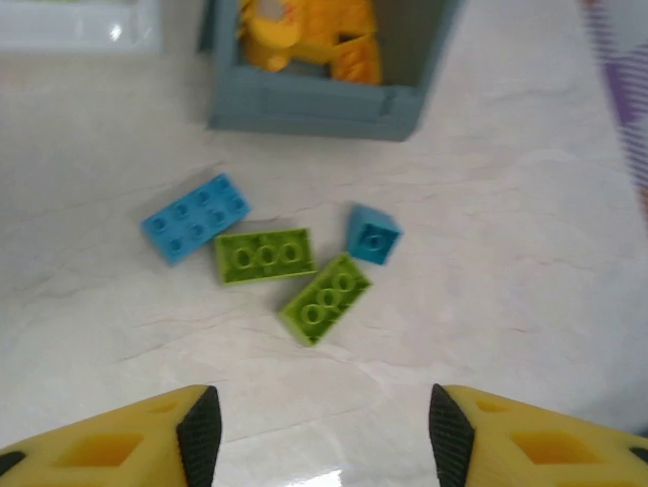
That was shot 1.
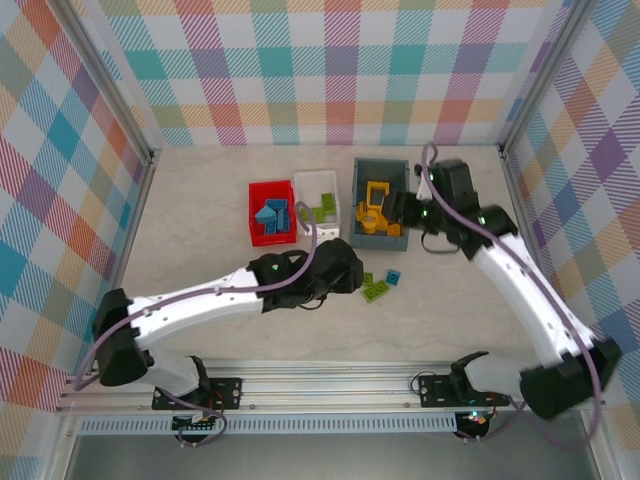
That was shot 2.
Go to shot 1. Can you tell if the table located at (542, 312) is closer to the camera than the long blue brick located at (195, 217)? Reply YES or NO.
NO

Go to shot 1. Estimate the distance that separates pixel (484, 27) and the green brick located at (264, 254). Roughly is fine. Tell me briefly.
I'd say 0.36 meters.

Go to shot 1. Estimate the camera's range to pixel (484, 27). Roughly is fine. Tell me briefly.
I'd estimate 0.45 meters.

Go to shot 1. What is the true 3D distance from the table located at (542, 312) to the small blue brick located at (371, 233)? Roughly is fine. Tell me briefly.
Roughly 0.20 meters.

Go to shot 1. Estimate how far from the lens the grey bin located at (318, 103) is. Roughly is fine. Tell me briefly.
0.28 meters from the camera.

